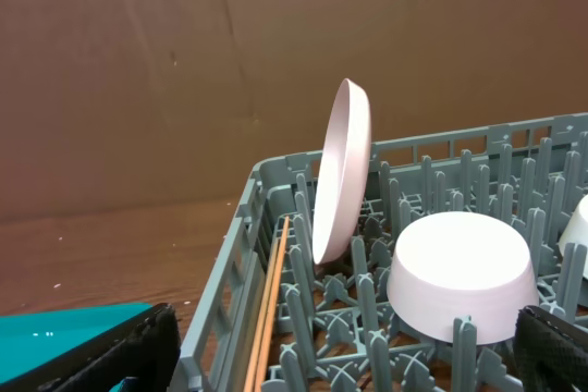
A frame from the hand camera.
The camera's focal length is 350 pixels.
From the tips of the fingers, how far is it to the white dish near <461, 276>, in centimeters?
around 17.1cm
